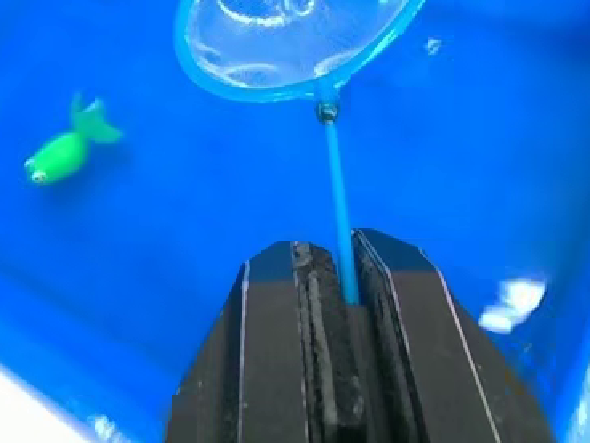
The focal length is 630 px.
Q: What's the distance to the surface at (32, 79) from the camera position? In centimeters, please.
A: 27.1 cm.
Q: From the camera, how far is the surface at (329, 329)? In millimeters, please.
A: 68 mm.
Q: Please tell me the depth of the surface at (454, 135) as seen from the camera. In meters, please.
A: 0.210 m.
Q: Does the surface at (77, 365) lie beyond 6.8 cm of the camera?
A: Yes.
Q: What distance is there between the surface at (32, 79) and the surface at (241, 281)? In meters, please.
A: 0.233 m.
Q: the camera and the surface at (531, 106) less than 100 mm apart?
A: No.
